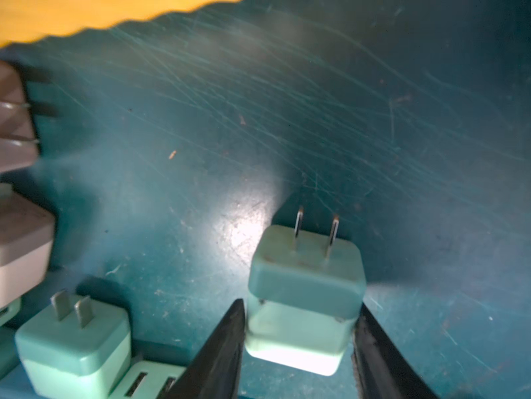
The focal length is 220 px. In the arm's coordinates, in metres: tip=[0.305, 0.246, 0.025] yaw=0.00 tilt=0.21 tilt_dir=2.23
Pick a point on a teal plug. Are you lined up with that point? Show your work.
Teal plug: at (306, 281)
Going straight down, the gripper lands at: (303, 319)
Offset right in the image ≈ 0.001 m
Offset up in the image ≈ 0.026 m
Image right, in the arm's axes = (cos(yaw), sin(yaw)) = (cos(0.00), sin(0.00)) = (1.000, 0.000)
Image up, in the arm's axes = (-sin(yaw), cos(yaw)) = (0.000, 1.000)
Move = offset right × image right + offset up × image up = 0.001 × (1.000, 0.000) + 0.026 × (0.000, 1.000) = (0.001, 0.026) m
Target = tip + move = (0.305, 0.246) + (0.001, 0.026) = (0.306, 0.272) m
Distance to move = √(0.001² + 0.026²) = 0.026 m
Lined up (within 0.02 m)? 0.026 ≥ 0.02, so no
